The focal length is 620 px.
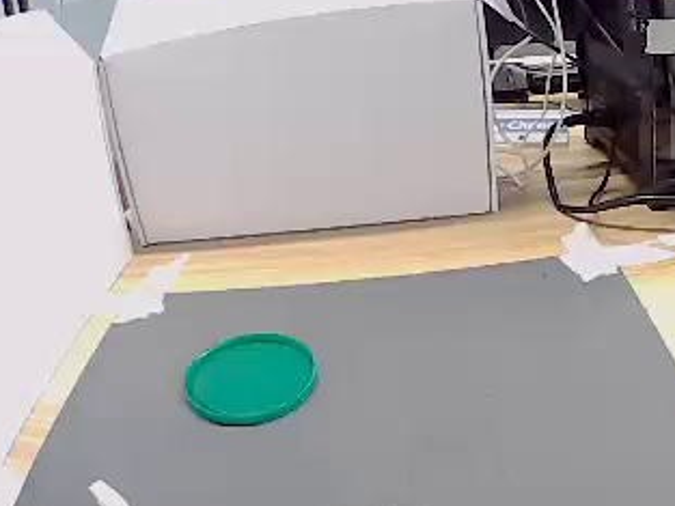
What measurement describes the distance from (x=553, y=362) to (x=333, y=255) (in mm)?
227

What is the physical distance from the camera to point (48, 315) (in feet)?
1.317

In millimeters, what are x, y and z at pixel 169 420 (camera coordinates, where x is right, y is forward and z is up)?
(-103, 341, -105)

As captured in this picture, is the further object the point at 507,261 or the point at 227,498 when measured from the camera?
the point at 507,261

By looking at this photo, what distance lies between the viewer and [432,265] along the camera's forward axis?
467 millimetres

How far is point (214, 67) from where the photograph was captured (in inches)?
19.35

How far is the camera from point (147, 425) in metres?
0.338

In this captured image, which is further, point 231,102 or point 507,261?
point 231,102

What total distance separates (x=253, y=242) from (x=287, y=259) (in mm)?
58

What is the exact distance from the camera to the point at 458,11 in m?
0.452

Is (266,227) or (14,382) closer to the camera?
(14,382)

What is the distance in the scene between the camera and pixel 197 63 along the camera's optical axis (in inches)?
19.31

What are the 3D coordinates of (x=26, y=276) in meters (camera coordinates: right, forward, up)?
(-0.223, 0.376, -0.024)

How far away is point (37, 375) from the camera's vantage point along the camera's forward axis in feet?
1.224

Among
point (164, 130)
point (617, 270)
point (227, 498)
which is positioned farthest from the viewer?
point (164, 130)

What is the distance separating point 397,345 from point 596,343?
12.6 centimetres

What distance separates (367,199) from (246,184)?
0.354 feet

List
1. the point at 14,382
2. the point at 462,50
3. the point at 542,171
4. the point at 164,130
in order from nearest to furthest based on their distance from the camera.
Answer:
1. the point at 14,382
2. the point at 462,50
3. the point at 164,130
4. the point at 542,171

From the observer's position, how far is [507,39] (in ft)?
1.864

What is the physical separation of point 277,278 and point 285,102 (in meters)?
0.146

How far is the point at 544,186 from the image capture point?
560mm

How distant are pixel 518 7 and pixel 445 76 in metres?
0.166

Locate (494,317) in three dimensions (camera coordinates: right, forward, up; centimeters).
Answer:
(10.2, 39.1, -4.4)
